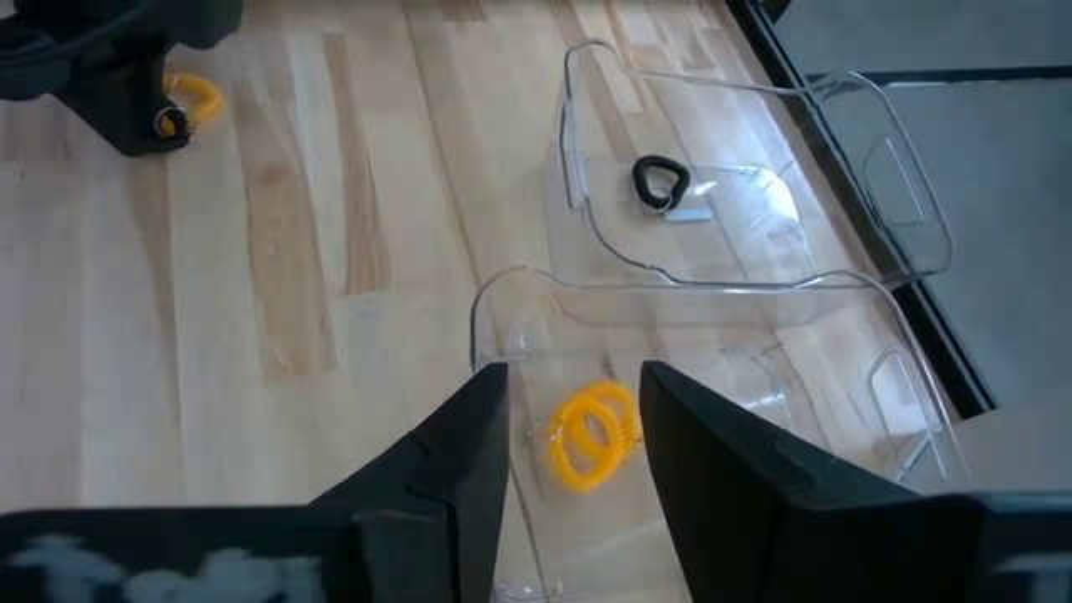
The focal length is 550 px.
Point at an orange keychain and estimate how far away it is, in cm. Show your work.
Pixel: (590, 431)
Edges: (564, 399), (619, 467)
Size in pixels = sqrt((619 - 564)^2 + (467 - 399)^2) = 87 px
True size ≈ 5.3 cm
Depth = focal length * true size / size in pixels = 550 * 5.3 / 87 = 33.5 cm
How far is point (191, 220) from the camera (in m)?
0.352
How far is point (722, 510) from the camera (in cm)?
7.4
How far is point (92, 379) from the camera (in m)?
0.301
